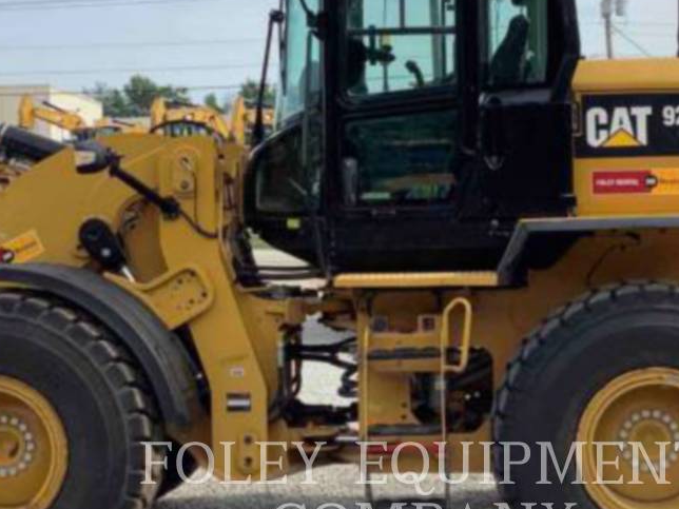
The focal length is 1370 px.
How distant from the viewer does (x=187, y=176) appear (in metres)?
5.88

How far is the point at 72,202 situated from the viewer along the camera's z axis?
5.97 meters

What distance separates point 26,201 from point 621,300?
2.57 m

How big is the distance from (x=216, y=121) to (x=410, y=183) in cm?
371

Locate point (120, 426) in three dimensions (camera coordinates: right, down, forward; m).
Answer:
(-0.85, 0.67, 5.41)

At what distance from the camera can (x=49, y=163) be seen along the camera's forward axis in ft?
19.7

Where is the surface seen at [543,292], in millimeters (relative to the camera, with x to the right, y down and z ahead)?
(889, 165, 5945)

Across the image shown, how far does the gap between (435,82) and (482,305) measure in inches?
39.3

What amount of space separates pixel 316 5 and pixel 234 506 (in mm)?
2751

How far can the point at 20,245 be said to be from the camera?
19.5 feet

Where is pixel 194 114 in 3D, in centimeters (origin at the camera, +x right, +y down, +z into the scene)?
(-92, -89, 869)

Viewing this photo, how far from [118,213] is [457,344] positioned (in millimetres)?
1562

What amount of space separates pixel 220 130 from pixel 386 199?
10.9ft

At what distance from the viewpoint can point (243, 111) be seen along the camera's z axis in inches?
352

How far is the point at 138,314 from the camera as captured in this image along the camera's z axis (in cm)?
567

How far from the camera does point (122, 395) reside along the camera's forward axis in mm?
5437

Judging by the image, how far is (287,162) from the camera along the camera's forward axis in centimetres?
610

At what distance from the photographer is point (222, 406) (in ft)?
19.0
